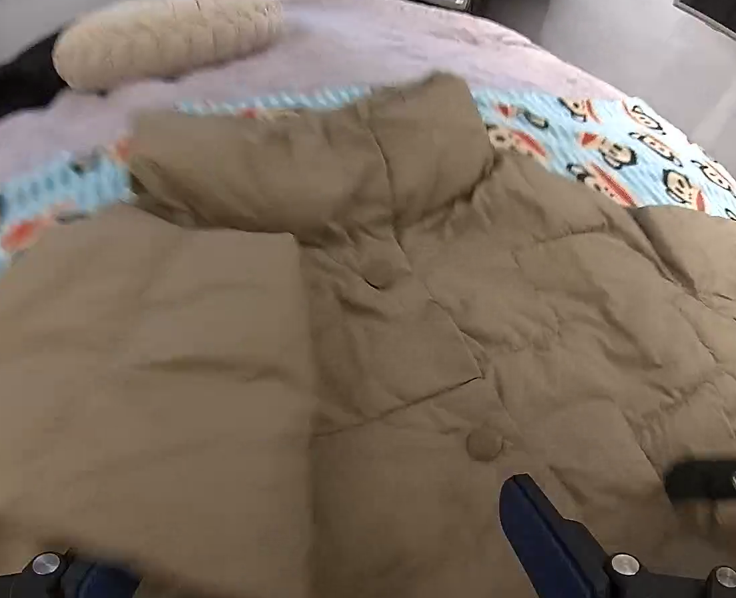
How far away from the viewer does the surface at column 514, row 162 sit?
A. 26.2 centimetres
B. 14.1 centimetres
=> A.
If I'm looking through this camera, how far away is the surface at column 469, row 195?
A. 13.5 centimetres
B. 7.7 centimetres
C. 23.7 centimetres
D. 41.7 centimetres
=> C.
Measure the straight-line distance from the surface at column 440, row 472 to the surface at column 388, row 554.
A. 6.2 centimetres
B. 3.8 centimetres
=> B.
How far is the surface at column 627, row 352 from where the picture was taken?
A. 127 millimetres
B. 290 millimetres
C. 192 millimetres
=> C.
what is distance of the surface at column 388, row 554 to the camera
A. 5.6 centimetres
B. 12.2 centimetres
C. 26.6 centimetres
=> B.
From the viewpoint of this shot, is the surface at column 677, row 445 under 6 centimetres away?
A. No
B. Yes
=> A.
